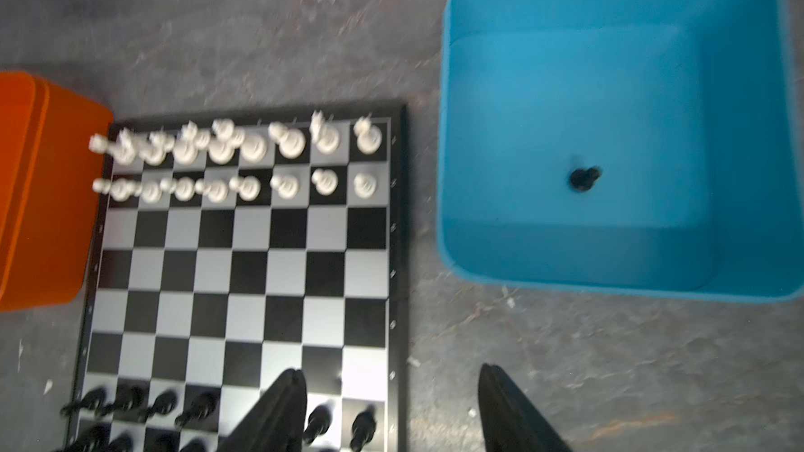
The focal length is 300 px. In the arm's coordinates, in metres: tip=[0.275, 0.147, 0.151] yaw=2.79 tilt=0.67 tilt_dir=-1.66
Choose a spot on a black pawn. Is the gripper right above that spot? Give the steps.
Black pawn: pixel (320, 416)
Where the gripper would land: (423, 312)
Error right in the image ≈ -0.070 m
Error up in the image ≈ -0.063 m
Image right, in the arm's axes = (cos(yaw), sin(yaw)) = (cos(2.79), sin(2.79)) = (-0.939, 0.344)
Image up, in the arm's axes = (-sin(yaw), cos(yaw)) = (-0.344, -0.939)
Move = error right × image right + error up × image up = -0.070 × (-0.939, 0.344) + (-0.063) × (-0.344, -0.939) = (0.087, 0.035) m
Goal = tip + move = (0.275, 0.147) + (0.087, 0.035) = (0.362, 0.182) m
Distance to move = √(0.087² + 0.035²) = 0.094 m
Lined up (within 0.02 m)? 0.094 ≥ 0.02, so no
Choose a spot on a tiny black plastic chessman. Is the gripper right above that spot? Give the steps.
Tiny black plastic chessman: pixel (365, 423)
Where the gripper would land: (423, 312)
Error right in the image ≈ -0.038 m
Error up in the image ≈ -0.065 m
Image right, in the arm's axes = (cos(yaw), sin(yaw)) = (cos(2.79), sin(2.79)) = (-0.939, 0.344)
Image up, in the arm's axes = (-sin(yaw), cos(yaw)) = (-0.344, -0.939)
Move = error right × image right + error up × image up = -0.038 × (-0.939, 0.344) + (-0.065) × (-0.344, -0.939) = (0.058, 0.048) m
Goal = tip + move = (0.275, 0.147) + (0.058, 0.048) = (0.333, 0.195) m
Distance to move = √(0.058² + 0.048²) = 0.075 m
Lined up (within 0.02 m)? 0.075 ≥ 0.02, so no
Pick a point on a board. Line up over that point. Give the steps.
Board: pixel (236, 290)
Where the gripper would land: (423, 312)
Error right in the image ≈ -0.143 m
Error up in the image ≈ 0.015 m
Image right, in the arm's axes = (cos(yaw), sin(yaw)) = (cos(2.79), sin(2.79)) = (-0.939, 0.344)
Image up, in the arm's axes = (-sin(yaw), cos(yaw)) = (-0.344, -0.939)
Move = error right × image right + error up × image up = -0.143 × (-0.939, 0.344) + 0.015 × (-0.344, -0.939) = (0.129, -0.063) m
Goal = tip + move = (0.275, 0.147) + (0.129, -0.063) = (0.404, 0.084) m
Distance to move = √(0.129² + (-0.063)²) = 0.144 m
Lined up already (within 0.02 m)? 0.144 ≥ 0.02, so no
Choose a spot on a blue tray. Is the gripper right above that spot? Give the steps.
Blue tray: pixel (618, 66)
Where the gripper would land: (423, 312)
Error right in the image ≈ 0.149 m
Error up in the image ≈ 0.169 m
Image right, in the arm's axes = (cos(yaw), sin(yaw)) = (cos(2.79), sin(2.79)) = (-0.939, 0.344)
Image up, in the arm's axes = (-sin(yaw), cos(yaw)) = (-0.344, -0.939)
Move = error right × image right + error up × image up = 0.149 × (-0.939, 0.344) + 0.169 × (-0.344, -0.939) = (-0.198, -0.107) m
Goal = tip + move = (0.275, 0.147) + (-0.198, -0.107) = (0.077, 0.040) m
Distance to move = √((-0.198)² + (-0.107)²) = 0.225 m
Lined up (within 0.02 m)? 0.225 ≥ 0.02, so no
